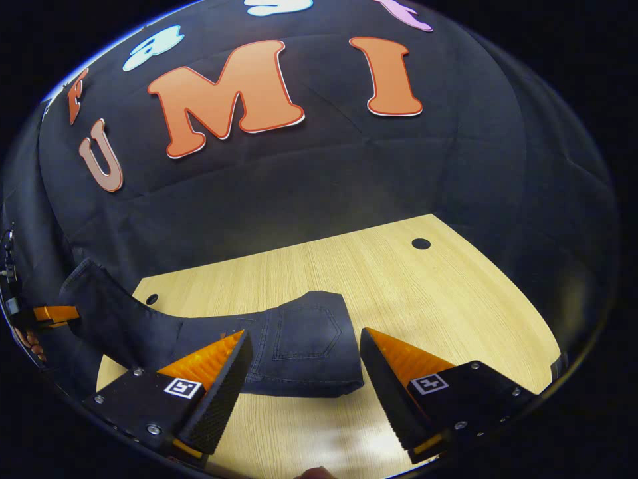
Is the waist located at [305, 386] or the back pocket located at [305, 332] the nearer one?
The waist
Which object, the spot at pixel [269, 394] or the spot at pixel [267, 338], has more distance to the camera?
The spot at pixel [267, 338]
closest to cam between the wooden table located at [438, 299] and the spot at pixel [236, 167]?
The wooden table located at [438, 299]
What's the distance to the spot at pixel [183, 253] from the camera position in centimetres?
60.3 cm
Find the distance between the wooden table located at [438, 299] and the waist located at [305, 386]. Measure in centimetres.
31.0 cm
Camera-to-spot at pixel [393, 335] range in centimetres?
33.0 cm
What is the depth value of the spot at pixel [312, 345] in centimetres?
30.4 cm
